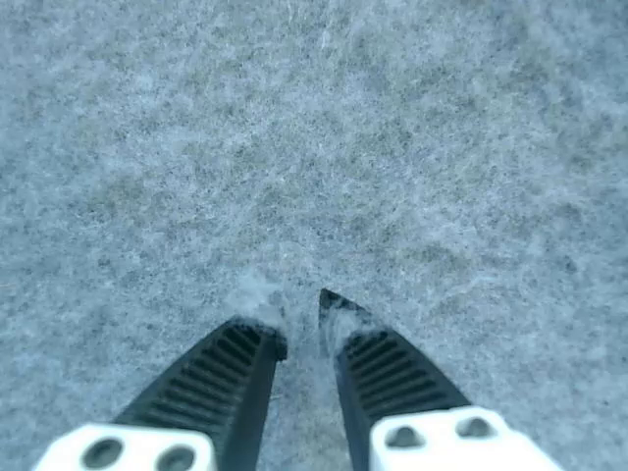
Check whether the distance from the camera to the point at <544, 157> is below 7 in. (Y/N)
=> Y.
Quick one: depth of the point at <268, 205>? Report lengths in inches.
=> 5.5 in.
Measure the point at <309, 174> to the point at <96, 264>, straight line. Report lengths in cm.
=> 7.4 cm.
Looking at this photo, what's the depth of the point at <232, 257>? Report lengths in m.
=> 0.138 m.
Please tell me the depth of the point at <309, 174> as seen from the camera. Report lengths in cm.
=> 13.9 cm.
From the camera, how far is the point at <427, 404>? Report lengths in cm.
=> 8.6 cm.
